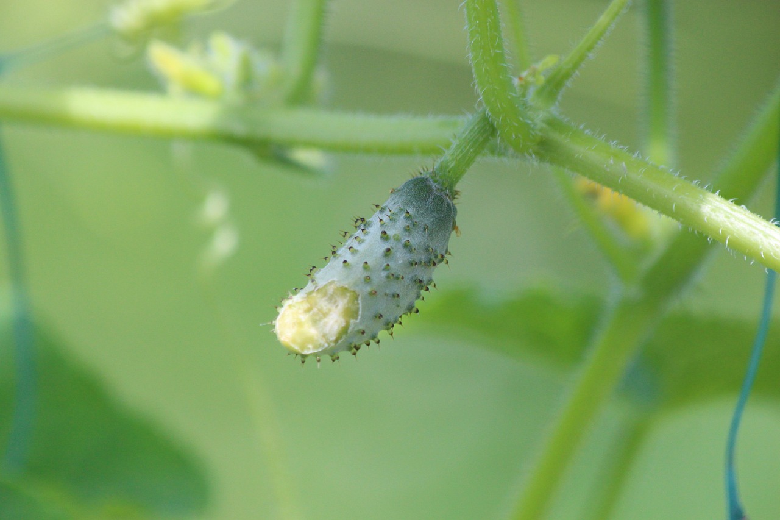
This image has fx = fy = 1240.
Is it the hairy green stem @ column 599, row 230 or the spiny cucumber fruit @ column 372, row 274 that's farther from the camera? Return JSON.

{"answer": "hairy green stem"}

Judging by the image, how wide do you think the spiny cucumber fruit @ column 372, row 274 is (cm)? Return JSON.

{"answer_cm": 1.8}

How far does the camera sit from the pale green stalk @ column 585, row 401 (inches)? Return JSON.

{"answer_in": 11.7}

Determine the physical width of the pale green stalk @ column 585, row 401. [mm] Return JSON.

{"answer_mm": 8}

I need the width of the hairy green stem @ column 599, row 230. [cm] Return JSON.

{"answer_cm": 0.5}

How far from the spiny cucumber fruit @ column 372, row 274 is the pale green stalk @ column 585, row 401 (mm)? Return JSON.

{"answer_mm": 99}

